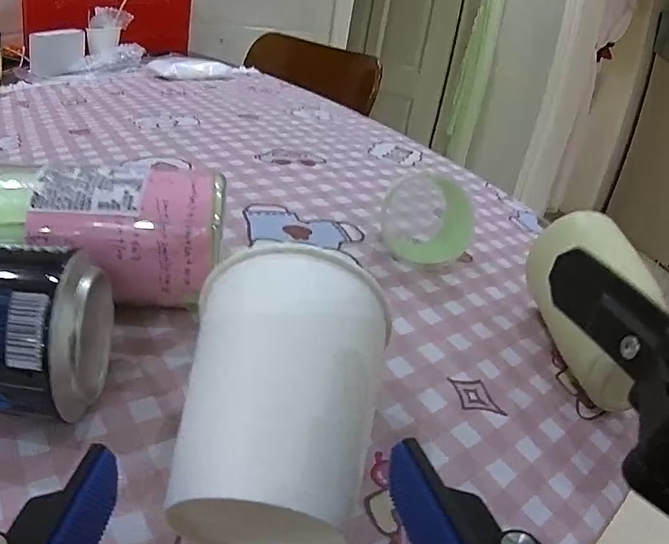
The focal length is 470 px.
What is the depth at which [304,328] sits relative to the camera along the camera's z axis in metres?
0.137

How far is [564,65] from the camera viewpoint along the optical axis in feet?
5.956

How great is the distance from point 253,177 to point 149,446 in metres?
0.282

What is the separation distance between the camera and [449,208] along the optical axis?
33.5 centimetres

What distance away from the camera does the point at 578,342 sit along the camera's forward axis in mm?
232

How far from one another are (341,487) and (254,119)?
20.55 inches

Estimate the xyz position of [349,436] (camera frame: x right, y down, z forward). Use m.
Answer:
(0.005, 0.045, 0.126)

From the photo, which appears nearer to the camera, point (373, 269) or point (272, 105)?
point (373, 269)

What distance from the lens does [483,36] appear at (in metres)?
1.960

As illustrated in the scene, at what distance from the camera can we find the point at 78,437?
15.2 cm

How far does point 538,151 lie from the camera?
203.9cm

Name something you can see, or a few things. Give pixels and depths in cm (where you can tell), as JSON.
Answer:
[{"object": "white paper cup", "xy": [282, 405], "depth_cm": 11.9}, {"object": "counter", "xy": [324, 151], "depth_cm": 49.8}, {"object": "green tape roll", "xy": [428, 228]}, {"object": "pink-and-green tin", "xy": [94, 228], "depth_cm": 17.5}]

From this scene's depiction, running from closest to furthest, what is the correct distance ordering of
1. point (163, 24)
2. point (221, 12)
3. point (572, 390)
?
point (572, 390) → point (163, 24) → point (221, 12)

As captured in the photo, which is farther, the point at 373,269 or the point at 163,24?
the point at 163,24

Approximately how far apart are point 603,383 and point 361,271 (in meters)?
0.157

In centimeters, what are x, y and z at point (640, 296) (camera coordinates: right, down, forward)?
(7.8, 0.4, 10.1)

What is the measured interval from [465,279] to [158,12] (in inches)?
40.97

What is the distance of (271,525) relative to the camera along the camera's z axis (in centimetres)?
10.9
